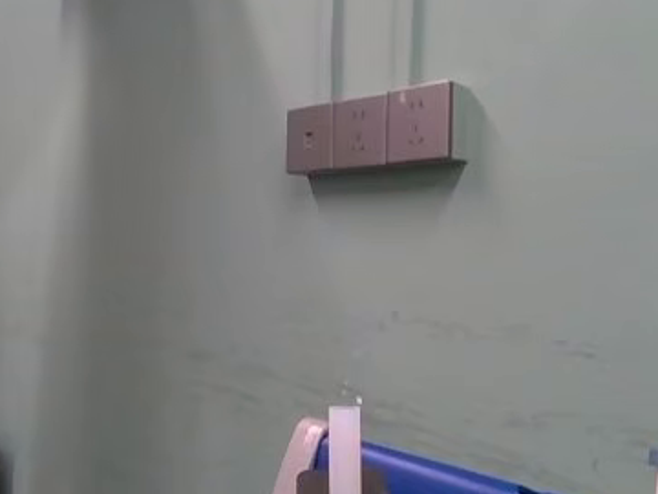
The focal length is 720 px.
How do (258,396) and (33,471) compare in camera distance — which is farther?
(33,471)

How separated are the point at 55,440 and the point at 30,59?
872mm

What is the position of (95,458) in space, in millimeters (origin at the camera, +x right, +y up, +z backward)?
(-451, -409, -1378)

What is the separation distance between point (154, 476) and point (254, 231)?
0.49 meters

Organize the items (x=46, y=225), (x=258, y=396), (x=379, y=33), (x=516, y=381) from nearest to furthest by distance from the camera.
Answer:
(x=516, y=381)
(x=379, y=33)
(x=258, y=396)
(x=46, y=225)

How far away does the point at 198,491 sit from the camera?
3.748 ft

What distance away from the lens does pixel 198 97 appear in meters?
1.18

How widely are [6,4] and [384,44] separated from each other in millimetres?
1280

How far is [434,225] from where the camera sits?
0.84 meters

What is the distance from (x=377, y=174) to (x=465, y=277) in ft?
0.59

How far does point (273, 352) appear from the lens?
1.03 m

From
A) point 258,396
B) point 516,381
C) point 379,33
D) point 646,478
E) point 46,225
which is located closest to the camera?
point 646,478

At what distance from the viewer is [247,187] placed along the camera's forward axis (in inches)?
42.53

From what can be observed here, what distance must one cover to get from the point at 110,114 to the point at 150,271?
34.3cm

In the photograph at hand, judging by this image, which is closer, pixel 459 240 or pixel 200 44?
pixel 459 240

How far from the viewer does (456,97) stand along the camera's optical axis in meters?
0.81

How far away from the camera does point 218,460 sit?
1111 millimetres

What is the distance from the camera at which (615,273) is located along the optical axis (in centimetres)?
69.9

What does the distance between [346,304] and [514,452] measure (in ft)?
0.92

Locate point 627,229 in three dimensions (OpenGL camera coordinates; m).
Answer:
(0.282, 0.017, -0.692)

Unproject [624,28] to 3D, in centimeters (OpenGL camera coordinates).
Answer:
(28.4, 21.1, -69.9)

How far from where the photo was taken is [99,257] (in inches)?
54.74

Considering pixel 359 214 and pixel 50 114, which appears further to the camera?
pixel 50 114
